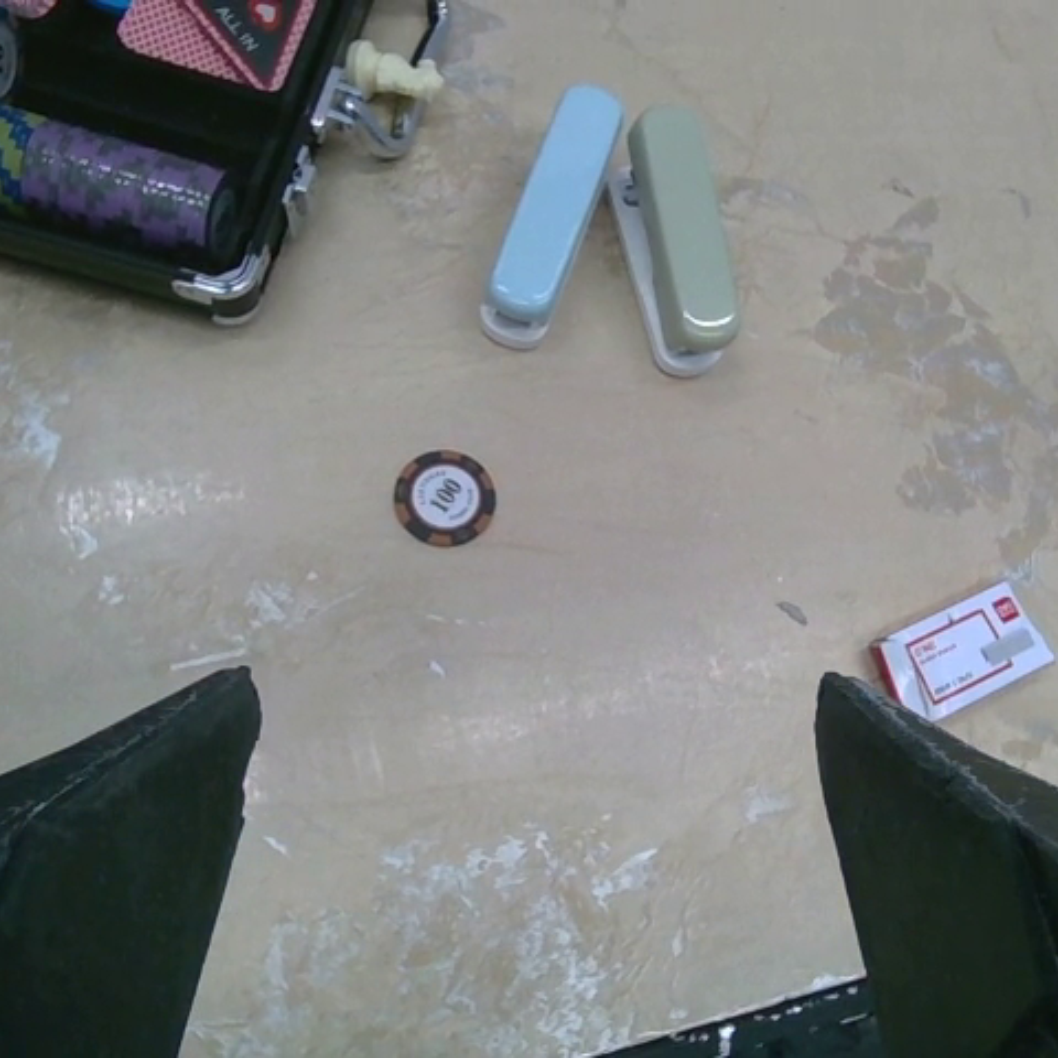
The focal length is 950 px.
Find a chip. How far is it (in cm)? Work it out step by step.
Position in the image: (446, 486)
Opposite edges: (395, 498), (494, 498)
Size in pixels = 494 - 395 = 99 px
Real size ≈ 3.9 cm
Distance = focal length × real size / size in pixels = 950 × 3.9 / 99 = 37.4 cm
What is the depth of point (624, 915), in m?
0.342
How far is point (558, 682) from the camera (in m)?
0.364
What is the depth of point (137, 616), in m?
0.339
